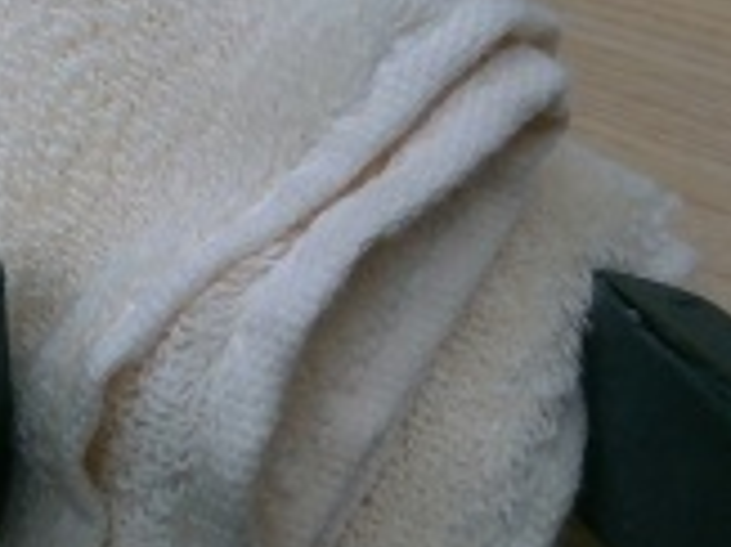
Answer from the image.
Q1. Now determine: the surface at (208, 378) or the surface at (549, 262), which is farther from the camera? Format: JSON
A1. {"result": "surface at (549, 262)"}

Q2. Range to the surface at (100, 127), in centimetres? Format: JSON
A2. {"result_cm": 8.5}

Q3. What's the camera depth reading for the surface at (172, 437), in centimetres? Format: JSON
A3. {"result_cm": 7.7}

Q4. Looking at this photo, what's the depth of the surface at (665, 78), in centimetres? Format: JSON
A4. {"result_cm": 13.6}

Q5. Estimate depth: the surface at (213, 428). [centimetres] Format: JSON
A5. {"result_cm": 7.6}

